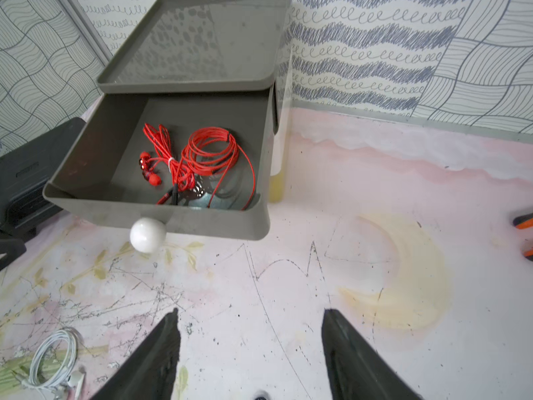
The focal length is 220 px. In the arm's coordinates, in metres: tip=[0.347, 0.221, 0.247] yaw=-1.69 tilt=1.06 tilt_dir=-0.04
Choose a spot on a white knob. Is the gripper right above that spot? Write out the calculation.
White knob: at (147, 235)
Going straight down, the gripper lands at: (276, 346)
Offset right in the picture: about -0.095 m
Offset up in the picture: about 0.066 m
Picture right, in the arm's axes = (cos(yaw), sin(yaw)) = (cos(-1.69), sin(-1.69)) = (-0.119, -0.993)
Picture up, in the arm's axes = (-sin(yaw), cos(yaw)) = (0.993, -0.119)
Move = offset right * picture right + offset up * picture up = -0.095 * (-0.119, -0.993) + 0.066 * (0.993, -0.119) = (0.077, 0.086) m
Goal = tip + move = (0.347, 0.221) + (0.077, 0.086) = (0.424, 0.307) m
Length of the move = sqrt(0.077^2 + 0.086^2) = 0.115 m
Lined up (within 0.02 m)? 0.115 >= 0.02, so no
